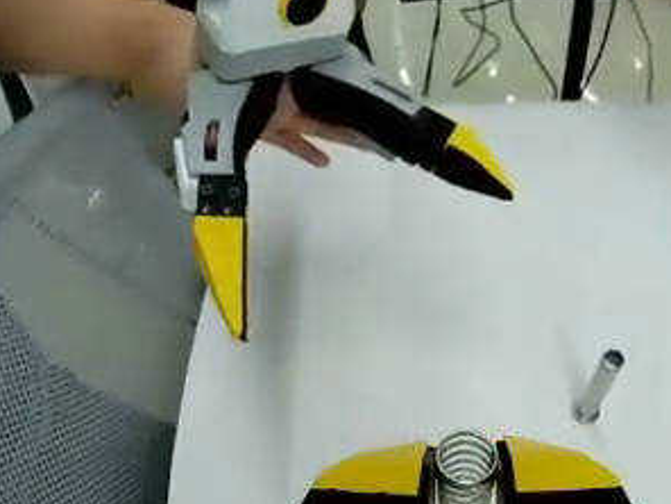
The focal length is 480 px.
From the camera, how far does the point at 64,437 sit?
9.03 inches

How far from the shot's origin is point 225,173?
0.200 meters

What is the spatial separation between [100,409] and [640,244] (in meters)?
0.400

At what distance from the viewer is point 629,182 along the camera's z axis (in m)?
0.374

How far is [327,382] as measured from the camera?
11.05 inches

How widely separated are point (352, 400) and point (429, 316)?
77 millimetres

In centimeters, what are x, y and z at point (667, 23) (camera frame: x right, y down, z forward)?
(262.7, -191.8, 291.6)

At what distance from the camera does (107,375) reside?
0.895 ft

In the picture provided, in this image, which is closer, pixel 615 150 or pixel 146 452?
pixel 146 452

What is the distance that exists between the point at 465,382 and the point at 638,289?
0.482 feet

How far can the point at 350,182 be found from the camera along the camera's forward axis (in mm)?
424

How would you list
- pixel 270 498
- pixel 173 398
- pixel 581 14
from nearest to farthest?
pixel 270 498 → pixel 173 398 → pixel 581 14

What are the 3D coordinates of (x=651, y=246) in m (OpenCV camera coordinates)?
(0.243, -0.003, 0.314)

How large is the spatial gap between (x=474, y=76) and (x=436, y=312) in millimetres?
2168

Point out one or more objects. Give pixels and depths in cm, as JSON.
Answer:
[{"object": "spring", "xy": [470, 484], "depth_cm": 10.7}]

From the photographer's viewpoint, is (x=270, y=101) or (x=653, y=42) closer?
(x=270, y=101)

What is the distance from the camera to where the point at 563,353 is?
0.871 feet

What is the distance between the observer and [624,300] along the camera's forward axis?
0.930ft
